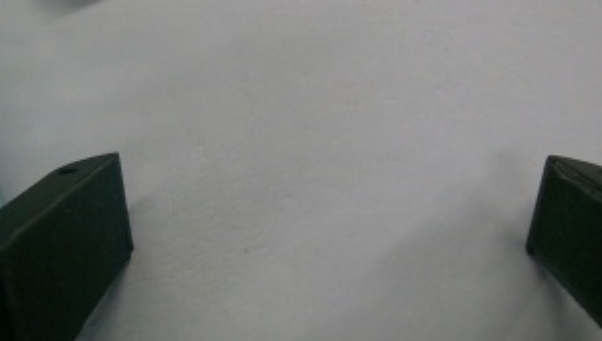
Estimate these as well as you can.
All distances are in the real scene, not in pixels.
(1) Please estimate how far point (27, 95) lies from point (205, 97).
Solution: 4.6 cm
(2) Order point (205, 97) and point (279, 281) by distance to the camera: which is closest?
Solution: Point (279, 281)
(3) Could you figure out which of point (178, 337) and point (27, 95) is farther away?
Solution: Point (27, 95)
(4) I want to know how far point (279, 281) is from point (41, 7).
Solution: 10.6 cm
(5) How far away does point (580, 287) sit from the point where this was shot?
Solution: 7.5 cm
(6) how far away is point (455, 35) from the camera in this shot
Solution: 12.8 cm
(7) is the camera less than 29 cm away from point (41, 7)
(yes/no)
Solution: Yes
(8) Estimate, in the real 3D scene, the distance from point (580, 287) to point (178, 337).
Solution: 7.6 cm
